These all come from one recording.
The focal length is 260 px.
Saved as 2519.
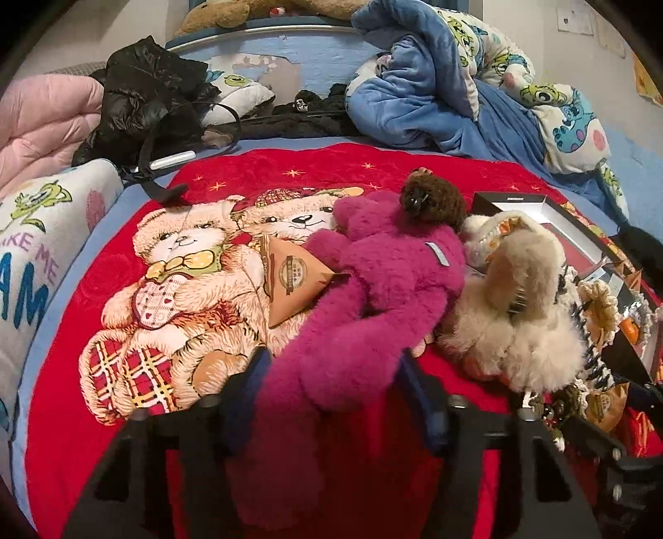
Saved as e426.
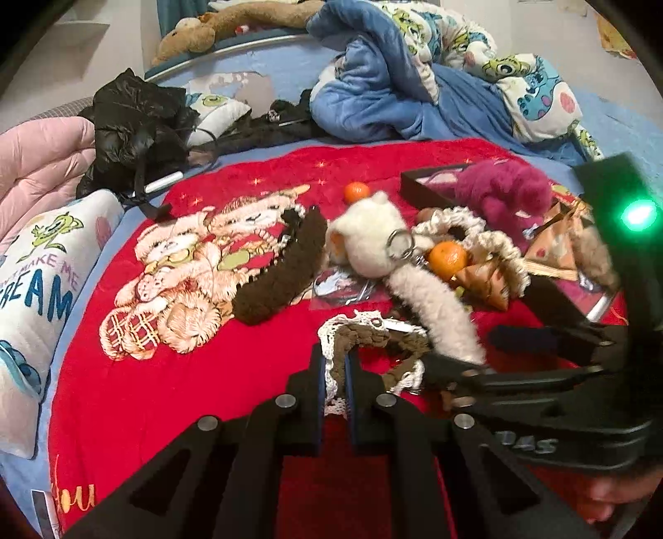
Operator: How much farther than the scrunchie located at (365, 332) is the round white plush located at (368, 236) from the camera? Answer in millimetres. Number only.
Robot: 59
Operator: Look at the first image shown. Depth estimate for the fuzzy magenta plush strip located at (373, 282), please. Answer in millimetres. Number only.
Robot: 128
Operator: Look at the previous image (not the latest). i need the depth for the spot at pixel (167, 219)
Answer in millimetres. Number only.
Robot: 255
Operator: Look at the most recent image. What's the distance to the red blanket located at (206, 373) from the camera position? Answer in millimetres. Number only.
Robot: 158
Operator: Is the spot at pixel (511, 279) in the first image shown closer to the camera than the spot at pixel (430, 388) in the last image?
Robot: Yes
